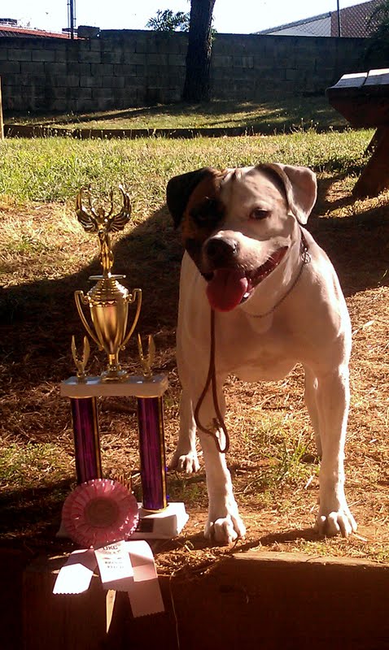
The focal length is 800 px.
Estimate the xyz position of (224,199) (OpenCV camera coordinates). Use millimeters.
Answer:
(77, -325, 2072)

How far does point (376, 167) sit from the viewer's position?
5828 millimetres

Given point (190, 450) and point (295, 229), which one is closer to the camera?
point (295, 229)

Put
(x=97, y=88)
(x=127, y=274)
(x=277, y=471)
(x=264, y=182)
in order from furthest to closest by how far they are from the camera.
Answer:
(x=97, y=88) → (x=127, y=274) → (x=277, y=471) → (x=264, y=182)

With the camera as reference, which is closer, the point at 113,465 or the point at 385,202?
the point at 113,465

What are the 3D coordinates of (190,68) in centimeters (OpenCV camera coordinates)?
(-7, -391, 1222)

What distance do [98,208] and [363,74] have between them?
4794 mm

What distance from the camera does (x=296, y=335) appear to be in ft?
7.45

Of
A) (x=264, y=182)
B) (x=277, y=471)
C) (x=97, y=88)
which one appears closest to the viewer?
(x=264, y=182)

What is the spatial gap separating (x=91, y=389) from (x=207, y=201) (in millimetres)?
639

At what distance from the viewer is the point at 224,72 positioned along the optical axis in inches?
510

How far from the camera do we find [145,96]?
41.9ft

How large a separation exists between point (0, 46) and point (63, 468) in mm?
10288

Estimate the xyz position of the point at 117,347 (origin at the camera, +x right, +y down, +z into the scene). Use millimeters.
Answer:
(-230, 67, 2404)

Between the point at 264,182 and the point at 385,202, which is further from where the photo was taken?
the point at 385,202

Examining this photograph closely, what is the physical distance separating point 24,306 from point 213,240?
9.51ft

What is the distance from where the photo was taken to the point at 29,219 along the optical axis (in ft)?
18.8

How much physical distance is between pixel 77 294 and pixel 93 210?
0.26m

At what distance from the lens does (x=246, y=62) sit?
13.0 metres

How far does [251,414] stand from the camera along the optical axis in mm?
3516

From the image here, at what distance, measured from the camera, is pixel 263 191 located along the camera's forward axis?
2.10 metres

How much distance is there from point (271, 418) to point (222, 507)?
1.13m

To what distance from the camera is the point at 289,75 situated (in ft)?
43.0
